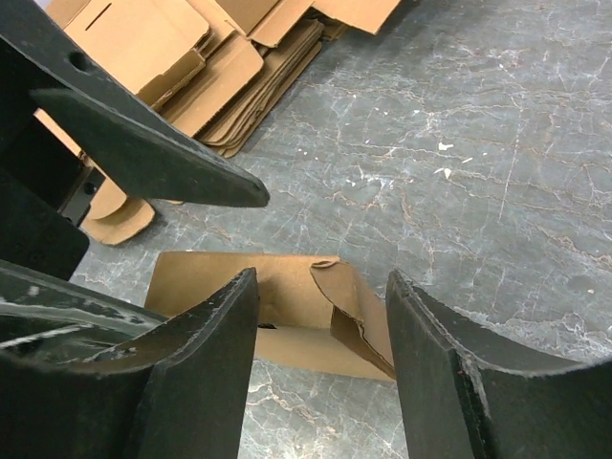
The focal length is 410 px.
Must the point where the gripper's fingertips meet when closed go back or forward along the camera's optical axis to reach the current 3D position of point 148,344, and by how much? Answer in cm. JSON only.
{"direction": "back", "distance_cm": 6.7}

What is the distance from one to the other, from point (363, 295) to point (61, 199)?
5.36 inches

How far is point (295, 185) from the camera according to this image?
35.0 centimetres

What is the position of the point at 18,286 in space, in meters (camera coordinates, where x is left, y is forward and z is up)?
(0.080, 0.119, -0.016)

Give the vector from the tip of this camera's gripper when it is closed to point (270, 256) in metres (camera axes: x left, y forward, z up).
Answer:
(0.019, 0.007, 0.007)

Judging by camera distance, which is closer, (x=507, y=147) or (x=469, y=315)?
(x=469, y=315)

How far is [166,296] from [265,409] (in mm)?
137

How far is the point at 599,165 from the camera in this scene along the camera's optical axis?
0.26 meters

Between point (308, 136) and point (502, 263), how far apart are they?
0.20 metres

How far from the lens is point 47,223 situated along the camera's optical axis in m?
0.17

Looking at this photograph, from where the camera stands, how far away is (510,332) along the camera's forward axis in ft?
0.77

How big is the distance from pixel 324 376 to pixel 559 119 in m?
0.25

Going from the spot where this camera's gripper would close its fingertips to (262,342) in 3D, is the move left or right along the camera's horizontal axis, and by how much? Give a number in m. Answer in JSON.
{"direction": "left", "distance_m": 0.025}

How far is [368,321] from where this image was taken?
0.541ft

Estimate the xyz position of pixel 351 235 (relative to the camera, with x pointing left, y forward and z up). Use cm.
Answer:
(-3.4, 30.6, -0.5)

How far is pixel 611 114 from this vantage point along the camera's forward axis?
276 millimetres

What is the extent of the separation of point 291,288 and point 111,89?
97mm

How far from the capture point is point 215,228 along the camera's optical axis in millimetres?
359

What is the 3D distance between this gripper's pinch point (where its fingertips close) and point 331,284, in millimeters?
5

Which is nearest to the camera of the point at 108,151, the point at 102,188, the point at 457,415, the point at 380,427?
the point at 457,415

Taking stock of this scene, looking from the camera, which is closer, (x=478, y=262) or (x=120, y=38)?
(x=478, y=262)

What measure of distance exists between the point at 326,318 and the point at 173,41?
1.342 feet

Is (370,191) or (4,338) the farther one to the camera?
(370,191)

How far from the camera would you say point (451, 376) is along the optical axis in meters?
0.07

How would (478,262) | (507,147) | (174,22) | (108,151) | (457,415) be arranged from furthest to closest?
(174,22)
(507,147)
(478,262)
(108,151)
(457,415)

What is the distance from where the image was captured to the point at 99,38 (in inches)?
20.67

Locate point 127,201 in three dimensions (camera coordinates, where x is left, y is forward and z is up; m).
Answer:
(0.169, 0.401, 0.027)
